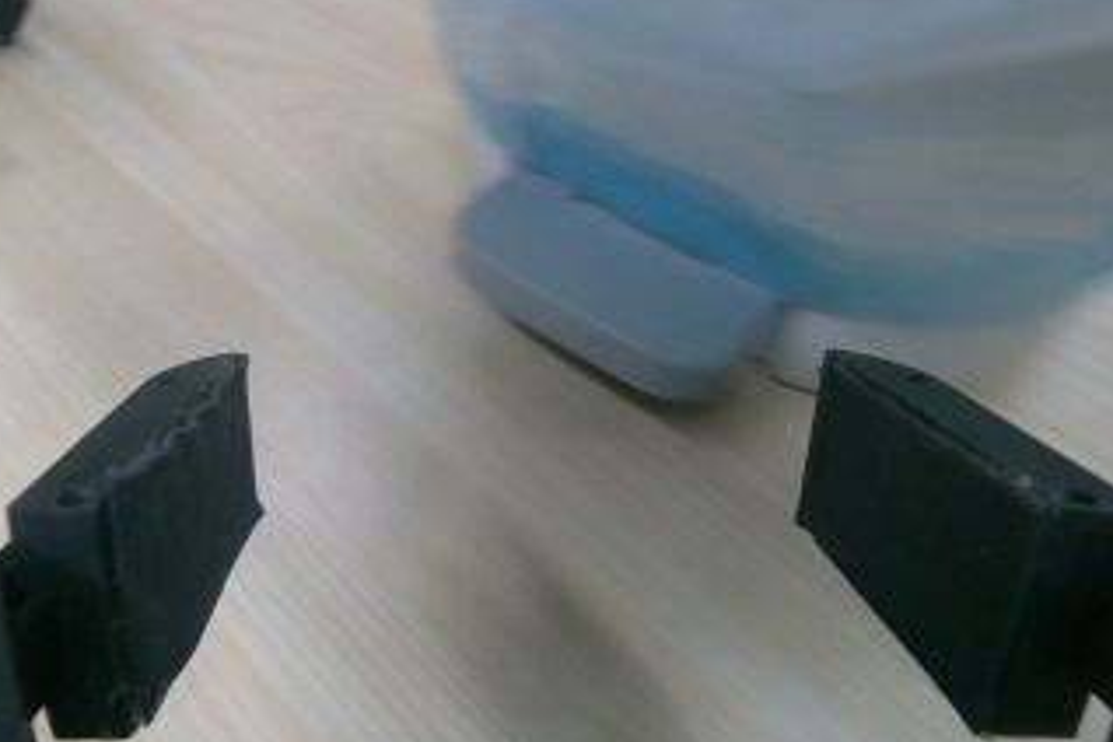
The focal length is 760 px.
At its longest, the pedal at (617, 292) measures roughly 2.6in.
